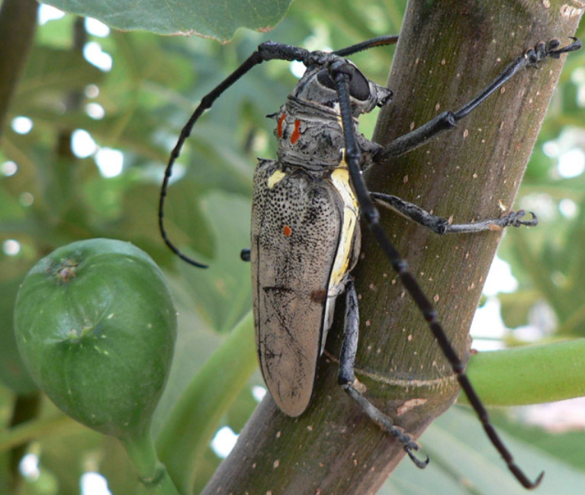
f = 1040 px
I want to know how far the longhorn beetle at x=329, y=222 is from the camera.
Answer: 12.6 centimeters.
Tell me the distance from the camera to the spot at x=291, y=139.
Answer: 13.2 centimeters.
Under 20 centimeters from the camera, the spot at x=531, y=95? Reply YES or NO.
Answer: YES.
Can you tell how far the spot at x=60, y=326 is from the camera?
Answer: 10.8 centimeters.
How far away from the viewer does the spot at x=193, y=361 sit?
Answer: 14.5 centimeters.
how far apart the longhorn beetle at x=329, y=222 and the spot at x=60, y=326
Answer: 3.6 centimeters.
